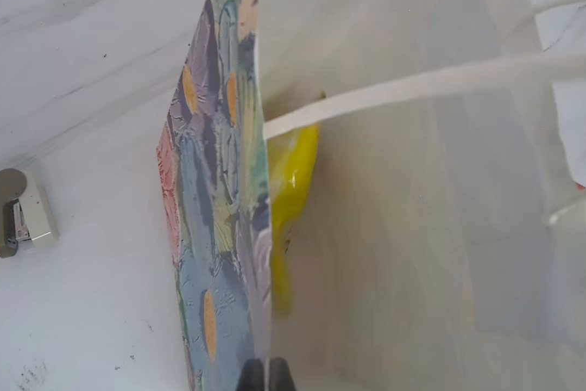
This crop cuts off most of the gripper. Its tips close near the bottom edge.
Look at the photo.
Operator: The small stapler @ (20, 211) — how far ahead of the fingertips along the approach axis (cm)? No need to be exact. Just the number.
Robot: 20
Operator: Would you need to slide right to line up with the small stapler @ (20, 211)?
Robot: No
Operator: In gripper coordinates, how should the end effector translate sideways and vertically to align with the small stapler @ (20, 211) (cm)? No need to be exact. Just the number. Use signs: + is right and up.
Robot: [-20, -7]
